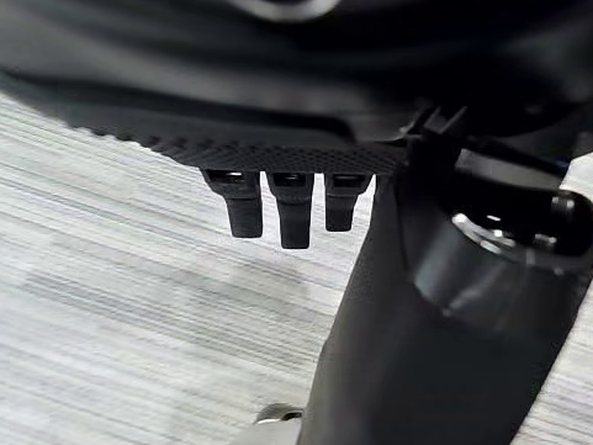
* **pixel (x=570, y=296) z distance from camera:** 71 mm.
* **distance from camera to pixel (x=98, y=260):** 625 mm.
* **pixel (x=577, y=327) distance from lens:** 584 mm.
